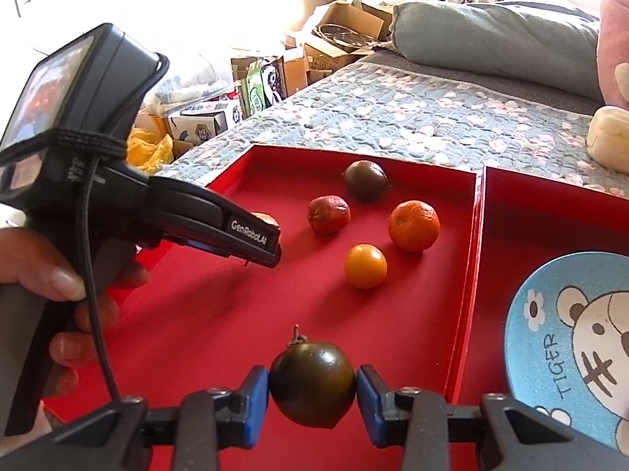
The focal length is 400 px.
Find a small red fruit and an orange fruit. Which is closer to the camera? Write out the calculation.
Small red fruit: at (329, 215), depth ~ 31.4 cm
Orange fruit: at (413, 222), depth ~ 28.5 cm
Compare the depths: 28.5 < 31.4
Closer: orange fruit
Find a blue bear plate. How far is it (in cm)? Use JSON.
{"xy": [592, 322], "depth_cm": 22.4}
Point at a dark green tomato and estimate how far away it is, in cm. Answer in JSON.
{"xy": [311, 376], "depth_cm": 12.4}
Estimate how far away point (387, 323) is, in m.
0.255
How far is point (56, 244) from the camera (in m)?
0.136
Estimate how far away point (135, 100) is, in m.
0.132
